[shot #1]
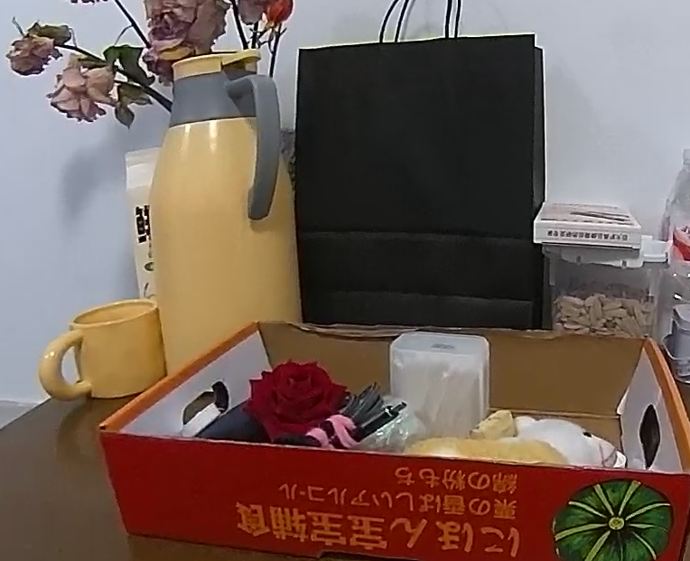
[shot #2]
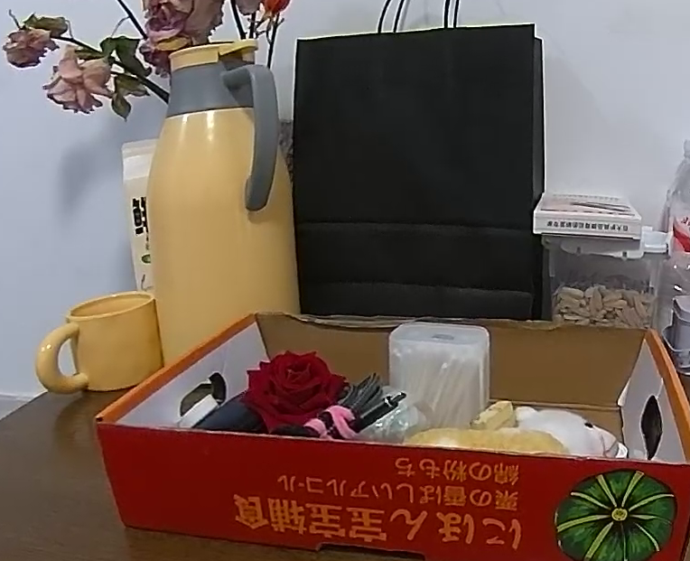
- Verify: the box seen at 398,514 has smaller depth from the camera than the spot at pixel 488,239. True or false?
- true
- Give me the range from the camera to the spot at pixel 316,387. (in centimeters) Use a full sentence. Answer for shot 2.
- Measured from the camera, the spot at pixel 316,387 is 38.7 cm away.
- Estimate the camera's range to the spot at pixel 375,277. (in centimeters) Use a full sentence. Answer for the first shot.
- In camera coordinates, the spot at pixel 375,277 has a depth of 69.5 cm.
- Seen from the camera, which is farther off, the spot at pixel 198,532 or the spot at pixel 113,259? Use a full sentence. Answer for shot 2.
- Comparing the spot at pixel 198,532 with the spot at pixel 113,259, the object at greater depth is the spot at pixel 113,259.
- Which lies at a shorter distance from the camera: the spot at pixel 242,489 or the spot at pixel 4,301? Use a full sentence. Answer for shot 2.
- Out of the spot at pixel 242,489 and the spot at pixel 4,301, closest to the camera is the spot at pixel 242,489.
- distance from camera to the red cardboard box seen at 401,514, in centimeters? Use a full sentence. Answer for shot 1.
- Measured from the camera, the red cardboard box seen at 401,514 is 31.6 cm away.
